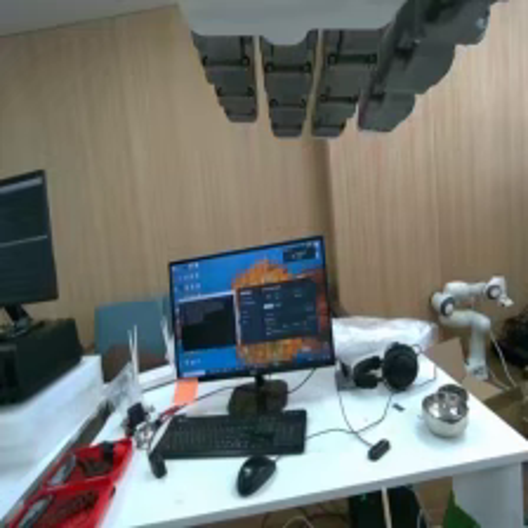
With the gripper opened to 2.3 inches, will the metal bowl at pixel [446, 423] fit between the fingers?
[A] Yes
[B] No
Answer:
B
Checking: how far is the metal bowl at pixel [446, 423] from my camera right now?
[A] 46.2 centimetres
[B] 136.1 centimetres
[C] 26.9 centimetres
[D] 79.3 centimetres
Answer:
D
